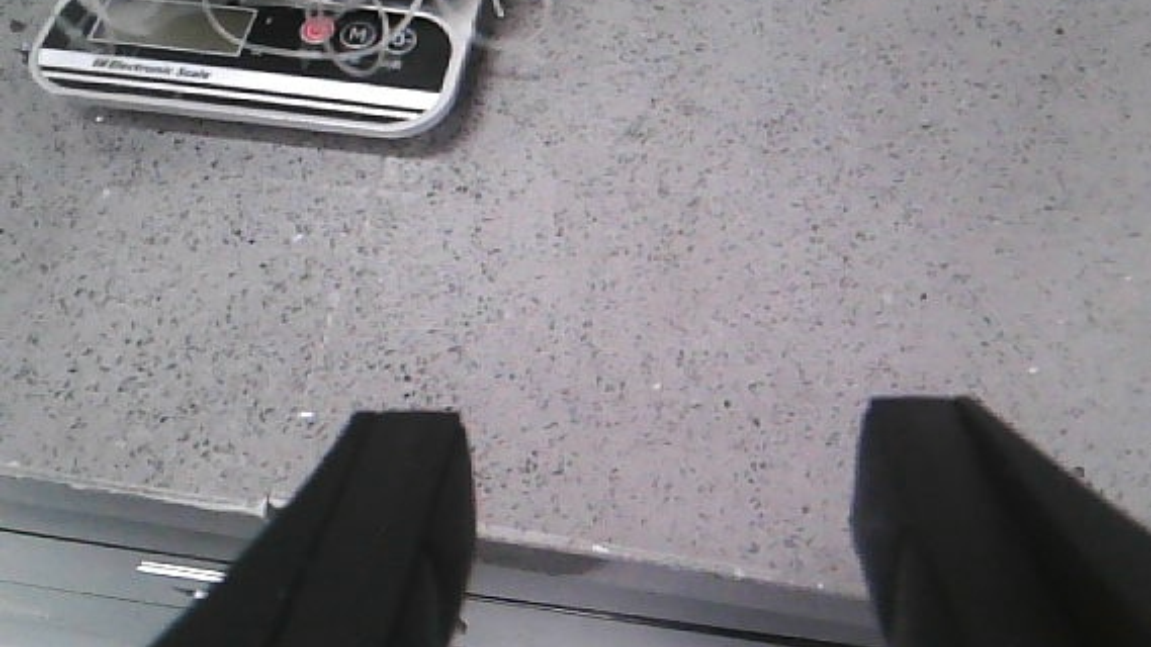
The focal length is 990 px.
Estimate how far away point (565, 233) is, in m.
0.335
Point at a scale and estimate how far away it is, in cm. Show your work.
Pixel: (168, 51)
Edge pixels: (38, 34), (468, 57)
Size in the image = sqrt((468 - 38)^2 + (57 - 34)^2) = 431 px
Actual size: about 15.0 cm
Distance from the camera = focal length * actual size / size in the image = 990 * 15.0 / 431 = 34.5 cm
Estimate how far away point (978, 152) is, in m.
0.355
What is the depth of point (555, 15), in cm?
38.6
